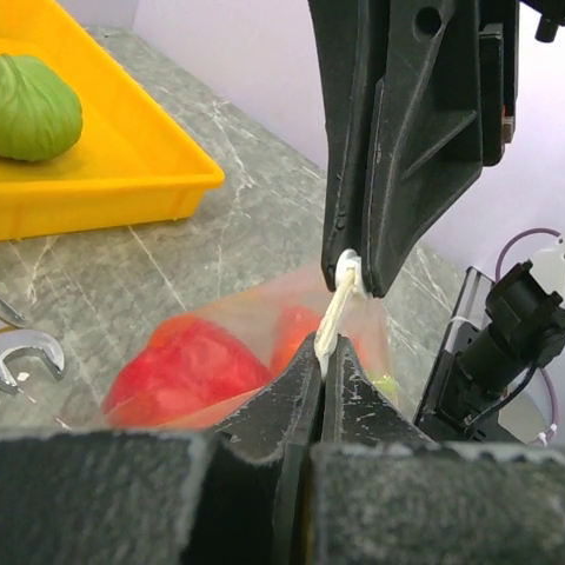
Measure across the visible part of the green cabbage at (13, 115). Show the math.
True span ≈ 8.6 cm
Edge pixels: (13, 55), (13, 158)
Apparent span = 158 − 55 = 103 px
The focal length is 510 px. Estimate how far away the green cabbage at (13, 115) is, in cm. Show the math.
Distance from the camera = focal length × true span / apparent span = 510 × 8.6 / 103 = 42.6 cm
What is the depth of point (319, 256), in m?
0.627
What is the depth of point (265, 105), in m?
0.842
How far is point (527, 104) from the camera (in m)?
0.706
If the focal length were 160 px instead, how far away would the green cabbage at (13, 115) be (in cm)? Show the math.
Distance from the camera = focal length × true span / apparent span = 160 × 8.6 / 103 = 13.4 cm
